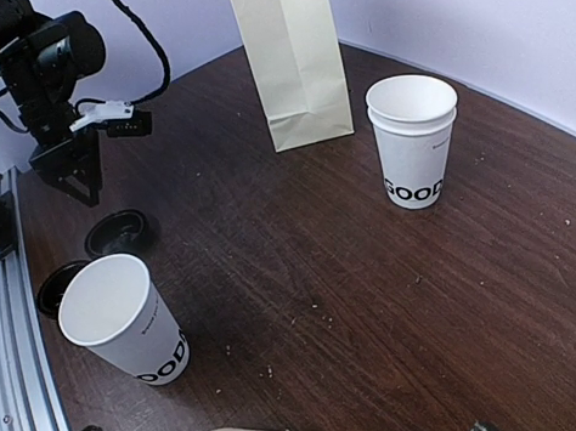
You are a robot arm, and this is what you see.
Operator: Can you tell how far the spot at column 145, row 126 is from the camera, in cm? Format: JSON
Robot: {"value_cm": 44.9}
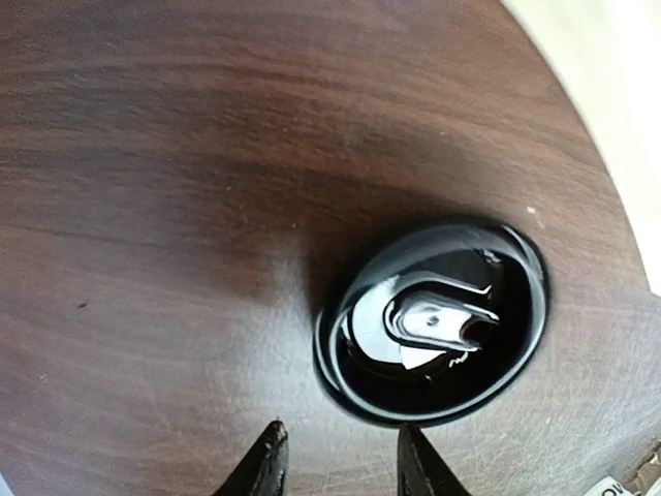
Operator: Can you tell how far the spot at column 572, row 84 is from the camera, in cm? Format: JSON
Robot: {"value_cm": 12.0}
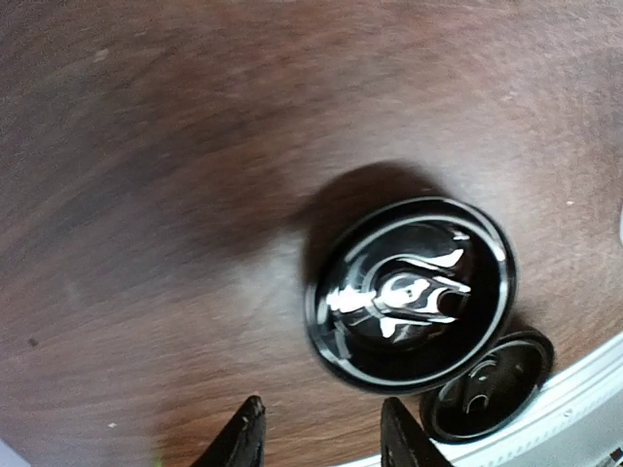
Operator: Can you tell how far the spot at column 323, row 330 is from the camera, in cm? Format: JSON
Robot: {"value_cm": 12.0}
